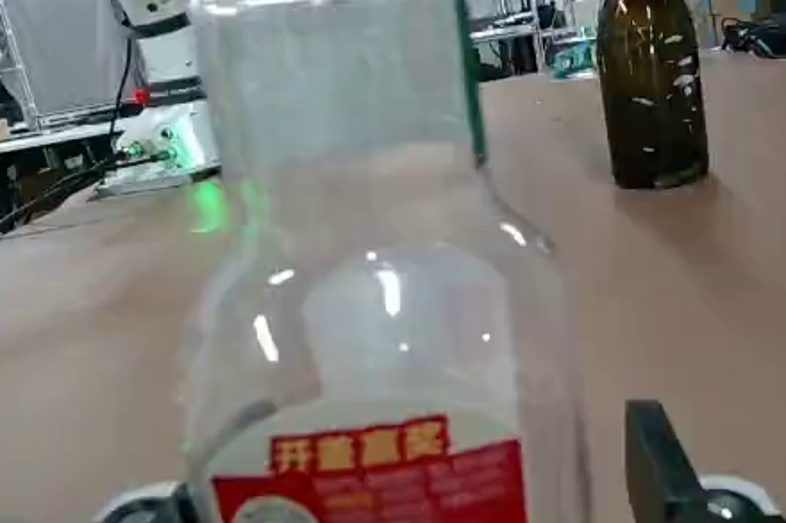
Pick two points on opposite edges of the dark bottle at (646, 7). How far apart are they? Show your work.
Real span ~ 7.0 cm
Edges: (600, 12), (684, 3)
Apparent span = sqrt((684 - 600)**2 + (12 - 3)**2) = 84 px
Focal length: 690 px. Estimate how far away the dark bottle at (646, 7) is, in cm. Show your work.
Distance = focal length * real span / apparent span = 690 * 7.0 / 84 = 57.5 cm
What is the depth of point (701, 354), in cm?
32.1
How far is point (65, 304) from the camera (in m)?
0.56
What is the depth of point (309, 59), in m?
0.11
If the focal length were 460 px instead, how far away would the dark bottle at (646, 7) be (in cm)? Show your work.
Distance = focal length * real span / apparent span = 460 * 7.0 / 84 = 38.3 cm
